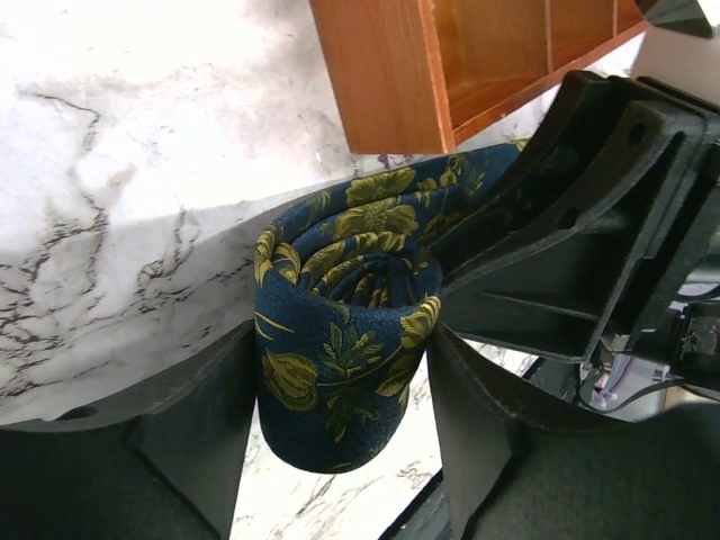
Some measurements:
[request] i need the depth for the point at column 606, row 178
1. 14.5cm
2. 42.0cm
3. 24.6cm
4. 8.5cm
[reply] 1
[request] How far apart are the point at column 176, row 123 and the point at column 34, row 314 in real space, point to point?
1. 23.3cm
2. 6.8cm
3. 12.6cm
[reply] 2
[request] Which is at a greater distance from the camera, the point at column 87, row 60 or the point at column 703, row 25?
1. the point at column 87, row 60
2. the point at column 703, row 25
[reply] 2
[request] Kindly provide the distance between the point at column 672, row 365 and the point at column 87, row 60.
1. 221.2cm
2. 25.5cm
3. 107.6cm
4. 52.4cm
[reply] 4
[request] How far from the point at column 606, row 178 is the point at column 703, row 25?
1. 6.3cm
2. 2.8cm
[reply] 1
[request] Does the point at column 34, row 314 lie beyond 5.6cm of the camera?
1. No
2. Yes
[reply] 2
